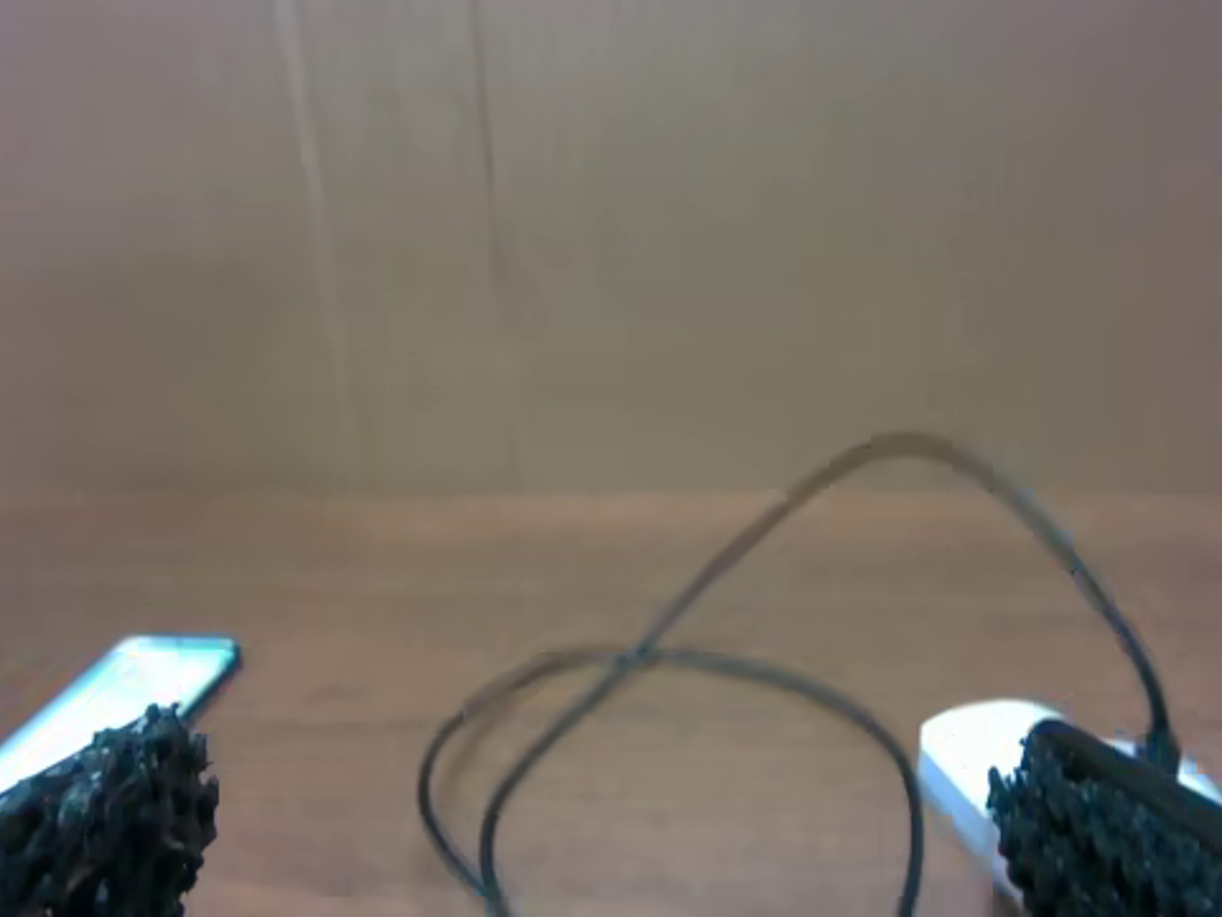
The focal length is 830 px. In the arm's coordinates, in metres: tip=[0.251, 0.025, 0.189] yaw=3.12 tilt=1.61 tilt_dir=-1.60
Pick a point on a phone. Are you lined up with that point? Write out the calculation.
Phone: pixel (159, 671)
Spot straight below the gripper: below the image
Error right in the image ≈ -0.262 m
Error up in the image ≈ 0.291 m
Image right, in the arm's axes = (cos(yaw), sin(yaw)) = (cos(3.12), sin(3.12)) = (-1.000, 0.022)
Image up, in the arm's axes = (-sin(yaw), cos(yaw)) = (-0.022, -1.000)
Move = error right × image right + error up × image up = -0.262 × (-1.000, 0.022) + 0.291 × (-0.022, -1.000) = (0.256, -0.297) m
New position = tip + move = (0.251, 0.025) + (0.256, -0.297) = (0.507, -0.272) m
Length of the move = √(0.256² + (-0.297)²) = 0.392 m
Lined up (within 0.02 m)? 0.392 ≥ 0.02, so no
